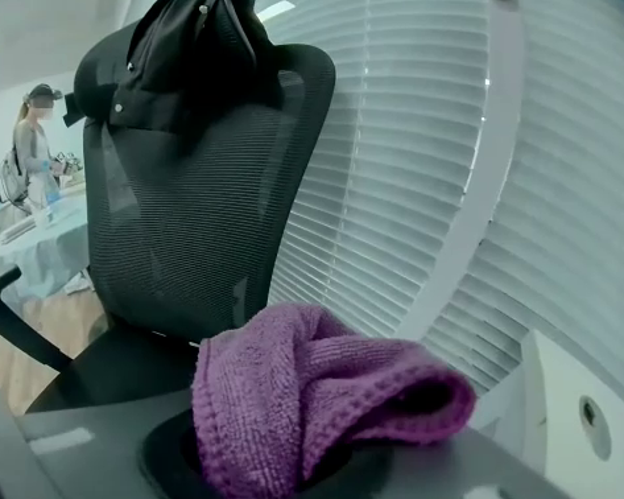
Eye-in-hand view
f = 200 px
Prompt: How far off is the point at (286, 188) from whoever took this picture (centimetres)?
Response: 24.7

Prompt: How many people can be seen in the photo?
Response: There is one person in view.

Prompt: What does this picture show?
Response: A wide-angle indoor view shows a crumpled piece of fabric in front of a black mesh-backed chair, with window blinds to the right and a person standing by a covered table in the background at left.

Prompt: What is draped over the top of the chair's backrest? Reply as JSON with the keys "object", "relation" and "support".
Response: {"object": "black item with snap buttons", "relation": "on", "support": "top of the chair's backrest"}

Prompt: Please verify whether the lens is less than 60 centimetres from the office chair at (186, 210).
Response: Yes.

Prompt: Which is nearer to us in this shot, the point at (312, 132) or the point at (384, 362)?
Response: point at (384, 362)

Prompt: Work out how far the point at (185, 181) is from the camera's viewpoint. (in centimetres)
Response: 25.0

